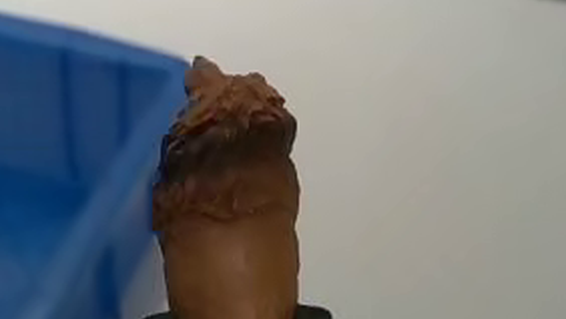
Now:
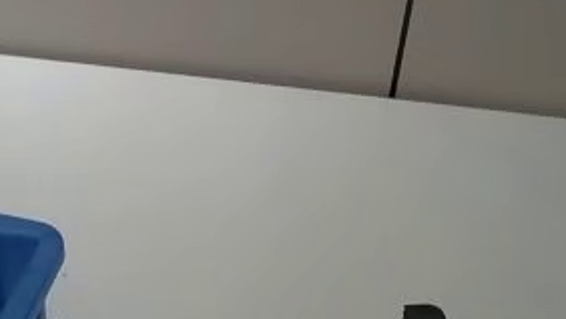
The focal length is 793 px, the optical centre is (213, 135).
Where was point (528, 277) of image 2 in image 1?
out of view
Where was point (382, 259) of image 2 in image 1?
[522, 151]
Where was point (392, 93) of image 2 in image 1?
out of view
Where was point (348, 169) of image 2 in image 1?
[488, 58]
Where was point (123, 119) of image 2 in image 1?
out of view
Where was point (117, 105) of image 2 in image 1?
out of view
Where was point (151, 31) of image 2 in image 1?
out of view
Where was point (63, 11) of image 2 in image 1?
out of view
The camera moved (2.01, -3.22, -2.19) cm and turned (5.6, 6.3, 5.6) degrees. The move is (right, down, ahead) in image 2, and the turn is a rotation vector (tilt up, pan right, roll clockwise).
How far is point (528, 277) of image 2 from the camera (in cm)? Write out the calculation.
Match in image 1: out of view, so can't triangulate
Depth ≈ 40.9 cm
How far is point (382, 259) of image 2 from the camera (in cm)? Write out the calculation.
Match in image 1: (522, 151)
Lens distortion: small
Without the rotation = (522, 151) rotated by (-5.6, -6.3, -5.6) degrees = (430, 202)
Parallax in y = 202 - 259 = -57 px
Pixels from centre = 202 - 135 = 67 px
Depth = (focal length × move down - pixels from centre × move ahead) / parallax = (793 × (-3.22) - 67 × (-2.19)) / (-57) = (-2553.46 - (-146.73)) / (-57) = -2406.73 / (-57) = 42.2 cm
